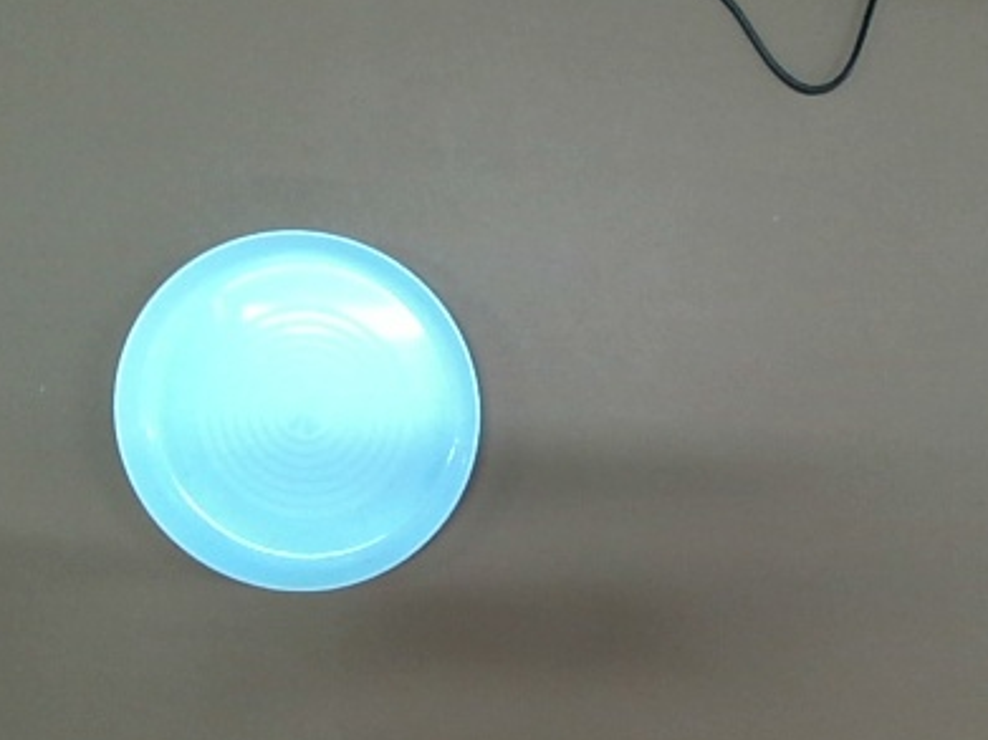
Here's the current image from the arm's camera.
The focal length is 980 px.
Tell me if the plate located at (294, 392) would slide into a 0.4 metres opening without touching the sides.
yes

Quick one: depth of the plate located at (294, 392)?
About 512 millimetres from the camera.

